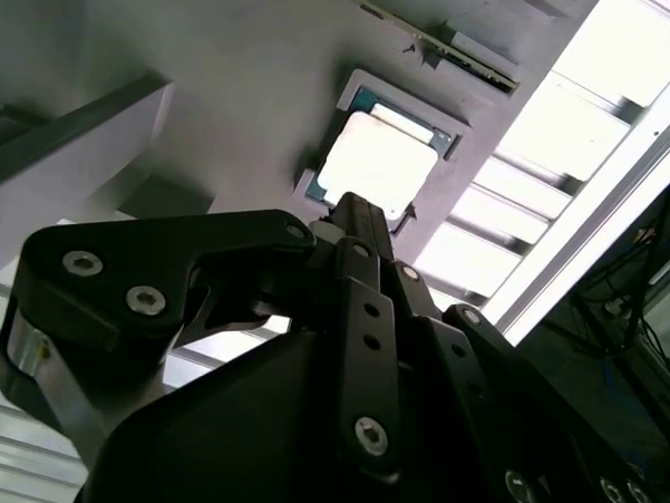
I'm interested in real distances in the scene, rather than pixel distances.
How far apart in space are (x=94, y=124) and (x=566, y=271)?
0.237 m

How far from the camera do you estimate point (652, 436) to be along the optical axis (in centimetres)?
162.2

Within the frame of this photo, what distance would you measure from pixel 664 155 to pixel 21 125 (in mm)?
297

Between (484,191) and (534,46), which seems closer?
(534,46)

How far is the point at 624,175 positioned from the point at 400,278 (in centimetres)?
15.9

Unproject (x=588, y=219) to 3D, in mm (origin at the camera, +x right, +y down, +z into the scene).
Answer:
(131, -17, 229)

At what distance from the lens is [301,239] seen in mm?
115

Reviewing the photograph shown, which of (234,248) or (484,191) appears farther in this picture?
(484,191)

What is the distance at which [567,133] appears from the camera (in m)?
0.205

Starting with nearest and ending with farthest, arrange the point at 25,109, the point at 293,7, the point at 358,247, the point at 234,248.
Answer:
the point at 234,248 → the point at 358,247 → the point at 293,7 → the point at 25,109

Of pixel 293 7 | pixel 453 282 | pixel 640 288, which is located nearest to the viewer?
pixel 293 7

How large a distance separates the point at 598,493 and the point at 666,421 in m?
0.985

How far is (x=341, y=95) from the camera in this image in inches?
7.10

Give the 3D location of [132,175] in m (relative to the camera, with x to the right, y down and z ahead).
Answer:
(-0.100, -0.037, 0.214)

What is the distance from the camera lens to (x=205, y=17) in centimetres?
17.6

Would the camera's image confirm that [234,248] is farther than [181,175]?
No

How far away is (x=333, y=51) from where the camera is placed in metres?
0.183

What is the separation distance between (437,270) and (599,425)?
172.6cm

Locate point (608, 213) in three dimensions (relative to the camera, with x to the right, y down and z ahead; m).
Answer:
(0.140, -0.019, 0.227)

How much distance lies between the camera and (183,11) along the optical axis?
175 millimetres

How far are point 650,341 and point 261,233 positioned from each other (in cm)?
122.7

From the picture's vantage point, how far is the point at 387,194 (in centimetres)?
20.0

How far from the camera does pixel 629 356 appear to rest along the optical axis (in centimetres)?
95.0
